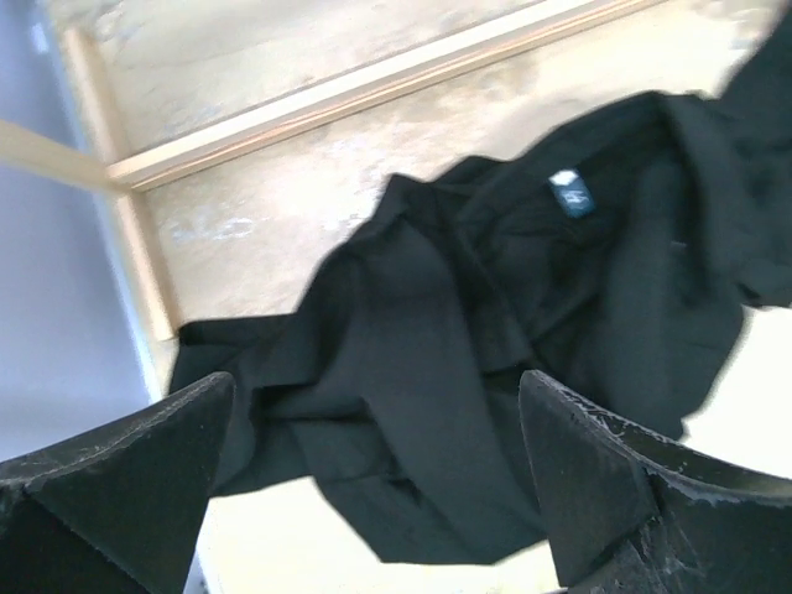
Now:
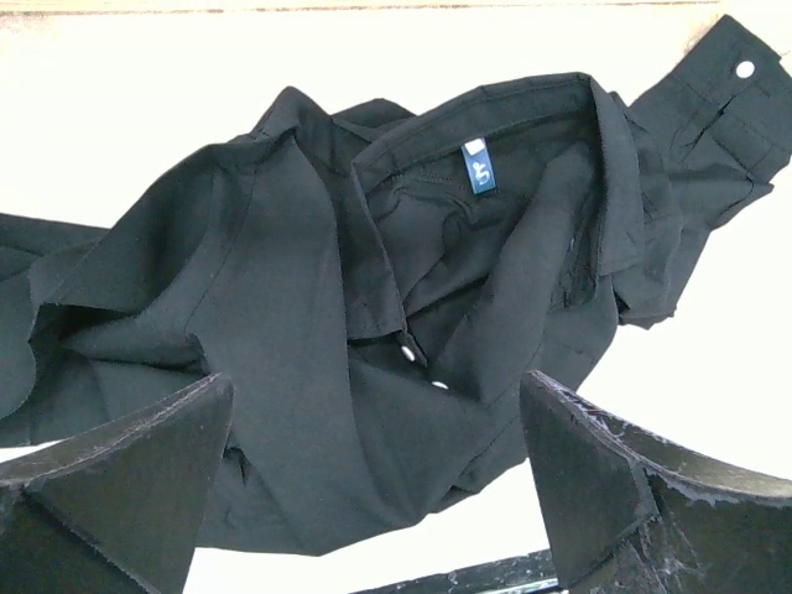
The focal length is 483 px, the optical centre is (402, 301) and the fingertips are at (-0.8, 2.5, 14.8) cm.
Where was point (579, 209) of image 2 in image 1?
[679, 214]
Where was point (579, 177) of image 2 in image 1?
[670, 184]
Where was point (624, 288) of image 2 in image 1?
[749, 279]
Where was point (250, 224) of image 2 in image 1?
[384, 296]
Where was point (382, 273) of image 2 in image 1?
[501, 310]
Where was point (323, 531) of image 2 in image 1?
[489, 542]
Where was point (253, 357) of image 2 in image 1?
[405, 404]
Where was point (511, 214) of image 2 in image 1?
[613, 229]
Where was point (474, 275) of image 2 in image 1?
[589, 292]
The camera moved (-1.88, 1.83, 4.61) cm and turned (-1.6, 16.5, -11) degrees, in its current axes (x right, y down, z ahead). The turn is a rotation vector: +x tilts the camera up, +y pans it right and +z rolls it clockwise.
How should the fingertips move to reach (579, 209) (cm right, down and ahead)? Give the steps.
Same point in image 1: (679, 214)
Lens distortion: small
Corrected for the turn = (679, 214) rotated by (1.6, -16.5, 11) degrees = (529, 247)
Disparity in x = 529 − 579 = -50 px
Pixels from centre = 529 − 402 = 127 px
Depth = (focal length × move right − pixels from centre × move ahead) ÷ disparity = (483 × (-1.88) − 127 × 4.61) ÷ (-50) = (-908.04 − 585.47) ÷ (-50) = -1493.51 ÷ (-50) = 29.9 cm
Right of the camera = (x − centre x) × depth ÷ focal length = (579 − 402) × 29.9 ÷ 483 = 11.0 cm
Down from the camera = (y − centre y) × depth ÷ focal length = (209 − 301) × 29.9 ÷ 483 = -5.7 cm
Offset = (right, down, depth) − fingertips = (11.0, -5.7, 29.9) − (-0.8, 2.5, 14.8) = (11.8, -8.2, 15.1) cm
Would closing now pinch that exact spot? no
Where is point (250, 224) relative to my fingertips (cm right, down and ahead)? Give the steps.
Same point in image 1: (384, 296)
Lens distortion: small
Corrected for the turn = (384, 296) rotated by (1.6, -16.5, 11) degrees = (243, 264)
Disparity in y = 264 − 224 = 40 px
Pixels from centre = 264 − 301 = -37 px
Depth = (focal length × move down − pixels from centre × move ahead) ÷ disparity = (483 × 1.83 − (-37) × 4.61) ÷ 40 = (883.89 − (-170.57)) ÷ 40 = 1054.46 ÷ 40 = 26.4 cm
Right of the camera = (x − centre x) × depth ÷ focal length = (250 − 402) × 26.4 ÷ 483 = -8.3 cm
Down from the camera = (y − centre y) × depth ÷ focal length = (224 − 301) × 26.4 ÷ 483 = -4.2 cm
Offset = (right, down, depth) − fingertips = (-8.3, -4.2, 26.4) − (-0.8, 2.5, 14.8) = (-7.5, -6.7, 11.6) cm
Would closing now pinch that exact spot? no
